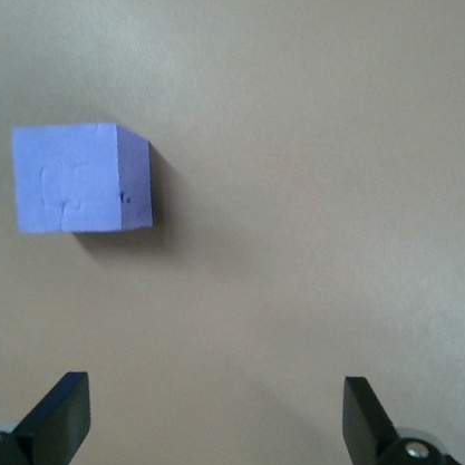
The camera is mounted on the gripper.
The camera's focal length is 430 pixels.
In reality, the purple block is 7.9cm wide.
